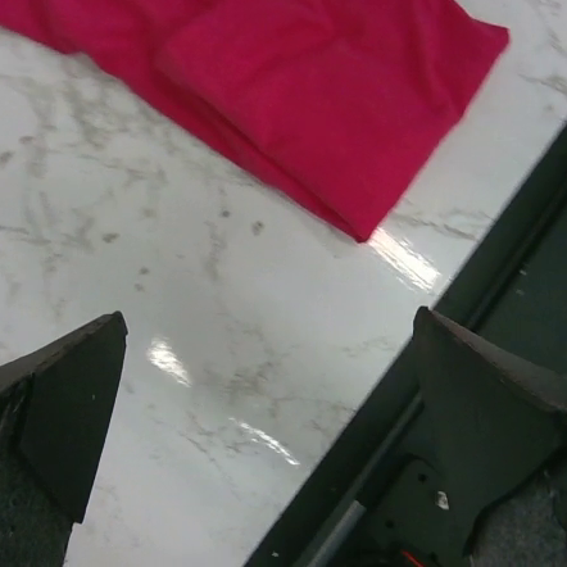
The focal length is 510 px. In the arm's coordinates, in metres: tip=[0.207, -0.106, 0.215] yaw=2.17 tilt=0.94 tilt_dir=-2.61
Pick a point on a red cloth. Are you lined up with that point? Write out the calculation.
Red cloth: at (325, 67)
Going straight down, the gripper lands at: (243, 303)
Gap right in the image ≈ 0.057 m
Gap up in the image ≈ 0.166 m
Image right, in the arm's axes = (cos(yaw), sin(yaw)) = (cos(2.17), sin(2.17)) = (-0.564, 0.826)
Image up, in the arm's axes = (-sin(yaw), cos(yaw)) = (-0.826, -0.564)
Move = gap right * image right + gap up * image up = 0.057 * (-0.564, 0.826) + 0.166 * (-0.826, -0.564) = (-0.169, -0.047) m
Target = tip + move = (0.207, -0.106) + (-0.169, -0.047) = (0.038, -0.153) m
Length of the move = sqrt((-0.169)^2 + (-0.047)^2) = 0.175 m
Lined up (within 0.02 m)? 0.175 >= 0.02, so no
